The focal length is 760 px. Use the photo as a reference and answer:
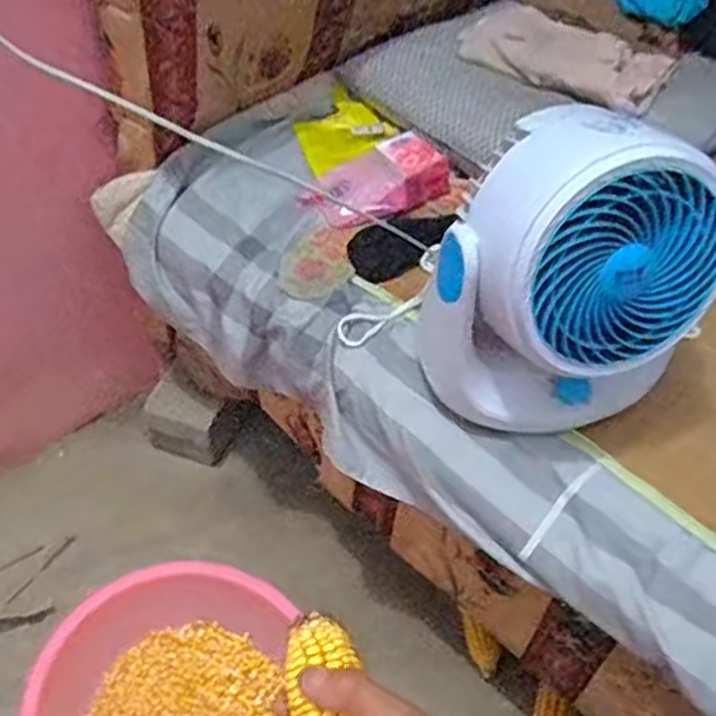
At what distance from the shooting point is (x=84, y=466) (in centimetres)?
112.1

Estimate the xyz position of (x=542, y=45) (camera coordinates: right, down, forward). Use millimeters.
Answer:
(228, -386, 1014)

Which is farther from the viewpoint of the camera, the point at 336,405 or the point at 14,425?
the point at 14,425

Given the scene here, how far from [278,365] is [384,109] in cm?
43.2

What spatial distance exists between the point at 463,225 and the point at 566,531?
281mm

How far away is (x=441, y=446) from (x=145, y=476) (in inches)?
22.29

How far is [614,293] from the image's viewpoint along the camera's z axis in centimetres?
61.5

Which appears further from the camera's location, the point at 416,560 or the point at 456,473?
the point at 416,560

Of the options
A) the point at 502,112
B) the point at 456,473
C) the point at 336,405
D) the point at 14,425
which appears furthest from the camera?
the point at 14,425

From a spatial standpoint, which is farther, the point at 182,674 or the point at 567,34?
the point at 567,34

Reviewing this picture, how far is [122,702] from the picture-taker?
87.9cm

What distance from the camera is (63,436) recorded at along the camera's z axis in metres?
1.167

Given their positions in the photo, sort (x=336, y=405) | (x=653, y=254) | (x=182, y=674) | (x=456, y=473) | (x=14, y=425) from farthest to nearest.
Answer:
(x=14, y=425), (x=182, y=674), (x=336, y=405), (x=456, y=473), (x=653, y=254)

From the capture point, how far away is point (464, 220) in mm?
663

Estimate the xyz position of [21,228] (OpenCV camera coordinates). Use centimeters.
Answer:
(-46.6, -17.8, 104.1)

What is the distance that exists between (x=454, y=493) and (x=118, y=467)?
615 millimetres

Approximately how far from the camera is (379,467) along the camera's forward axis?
0.769 metres

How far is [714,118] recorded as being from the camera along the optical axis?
1.043 meters

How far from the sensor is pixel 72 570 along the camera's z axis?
3.296 ft

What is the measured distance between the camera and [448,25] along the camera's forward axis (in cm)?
106.4

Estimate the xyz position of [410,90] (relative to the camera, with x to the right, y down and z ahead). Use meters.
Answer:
(0.068, -0.354, 1.064)

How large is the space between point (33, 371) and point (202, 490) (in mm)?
320

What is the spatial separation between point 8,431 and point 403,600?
65.9cm
